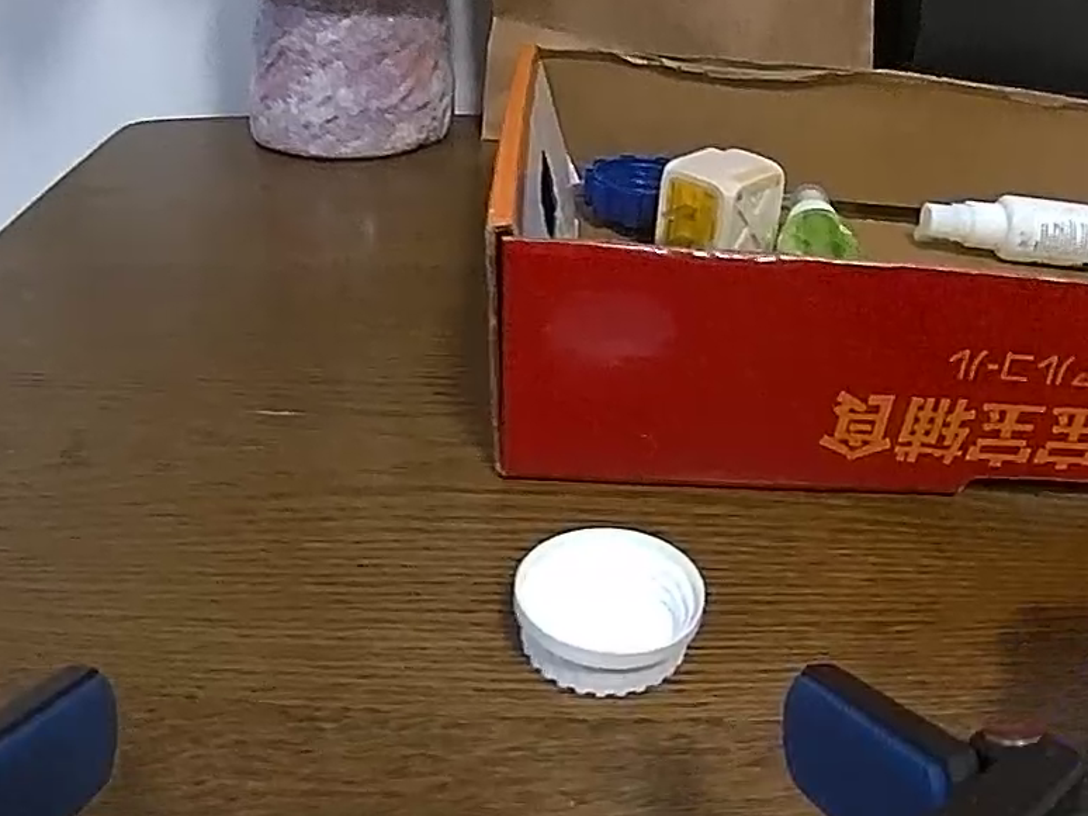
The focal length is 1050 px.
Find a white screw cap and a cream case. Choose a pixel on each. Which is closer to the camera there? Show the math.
White screw cap: at (609, 612), depth: about 21.8 cm
Cream case: at (716, 197), depth: about 37.2 cm
Compare the depths: 21.8 < 37.2
Closer to the camera: white screw cap
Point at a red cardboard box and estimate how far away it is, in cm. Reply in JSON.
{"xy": [879, 377], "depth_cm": 25.3}
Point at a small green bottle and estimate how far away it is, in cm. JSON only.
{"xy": [817, 220], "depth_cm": 36.7}
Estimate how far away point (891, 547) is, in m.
0.257
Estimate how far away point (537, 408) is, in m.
0.270
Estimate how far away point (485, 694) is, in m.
0.219
